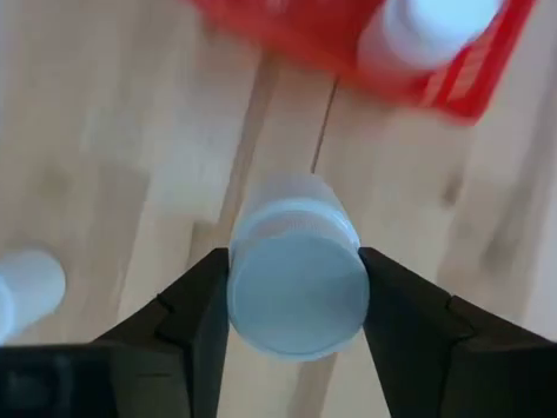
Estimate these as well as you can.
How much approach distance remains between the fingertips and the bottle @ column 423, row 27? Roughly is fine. About 7 cm.
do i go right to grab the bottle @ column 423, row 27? Yes.
